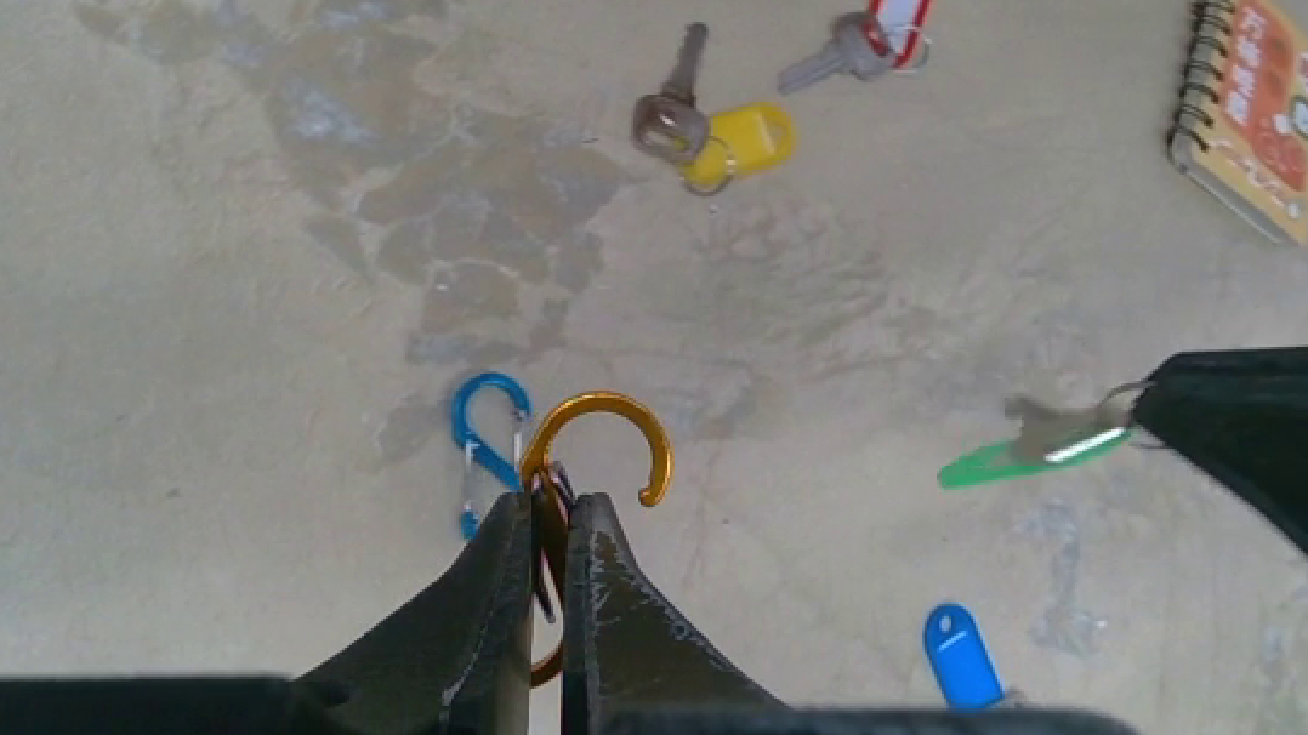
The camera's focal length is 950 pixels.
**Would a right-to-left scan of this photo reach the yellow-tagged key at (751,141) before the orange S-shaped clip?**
Yes

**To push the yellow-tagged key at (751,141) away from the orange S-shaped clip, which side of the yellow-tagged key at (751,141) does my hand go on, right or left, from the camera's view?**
Left

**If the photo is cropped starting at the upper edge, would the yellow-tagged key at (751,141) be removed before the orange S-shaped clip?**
Yes

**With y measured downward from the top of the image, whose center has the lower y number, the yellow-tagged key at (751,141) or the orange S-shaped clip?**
The yellow-tagged key

